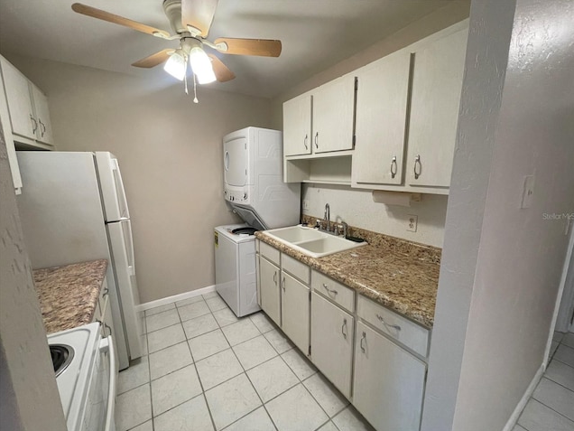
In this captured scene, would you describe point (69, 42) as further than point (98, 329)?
Yes

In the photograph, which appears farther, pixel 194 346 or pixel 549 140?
pixel 194 346

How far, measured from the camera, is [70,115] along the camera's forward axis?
2.02m

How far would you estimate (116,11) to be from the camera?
4.63 feet

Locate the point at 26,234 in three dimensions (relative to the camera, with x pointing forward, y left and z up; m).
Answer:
(1.52, 1.64, -0.12)

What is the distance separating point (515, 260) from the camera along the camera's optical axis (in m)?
0.94

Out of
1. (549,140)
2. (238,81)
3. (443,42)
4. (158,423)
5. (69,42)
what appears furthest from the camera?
(238,81)

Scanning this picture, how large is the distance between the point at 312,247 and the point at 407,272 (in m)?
0.93

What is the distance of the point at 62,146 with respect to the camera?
6.66 ft

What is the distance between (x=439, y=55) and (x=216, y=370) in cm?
237

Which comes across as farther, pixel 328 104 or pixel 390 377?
pixel 328 104

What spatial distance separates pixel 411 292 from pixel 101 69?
291 cm

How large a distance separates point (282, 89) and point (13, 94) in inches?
83.3

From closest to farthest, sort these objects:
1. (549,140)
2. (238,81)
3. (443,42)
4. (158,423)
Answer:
(549,140) → (443,42) → (158,423) → (238,81)

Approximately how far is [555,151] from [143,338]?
2.97 metres

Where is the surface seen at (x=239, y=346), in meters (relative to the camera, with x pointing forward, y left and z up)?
(2.02, 0.40, -1.10)

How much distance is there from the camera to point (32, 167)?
1425mm

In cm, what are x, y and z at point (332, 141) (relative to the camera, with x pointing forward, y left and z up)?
(177, -34, 55)

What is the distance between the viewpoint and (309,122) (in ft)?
6.39

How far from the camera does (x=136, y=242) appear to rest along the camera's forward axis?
242 cm

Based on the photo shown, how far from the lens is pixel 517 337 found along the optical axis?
1.18m

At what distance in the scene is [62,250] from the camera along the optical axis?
1.55 metres

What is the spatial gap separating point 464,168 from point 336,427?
1536 millimetres
